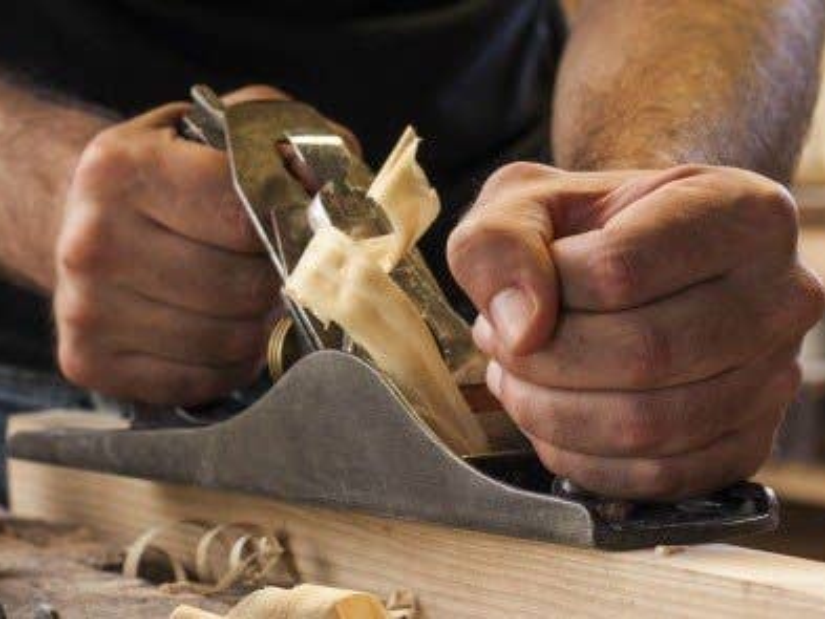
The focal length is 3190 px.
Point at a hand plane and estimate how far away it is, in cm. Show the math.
Location: (353, 395)
Edge pixels: (183, 131), (744, 534)
Span in the image = √((744 - 183)² + (534 - 131)²) = 691 px
Physical span ≈ 22.1 cm
Depth = focal length · physical span / span in the image = 3190 · 22.1 / 691 = 102.0 cm
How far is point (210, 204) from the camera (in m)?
1.070
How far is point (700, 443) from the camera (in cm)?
93.7
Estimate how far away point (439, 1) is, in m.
1.410
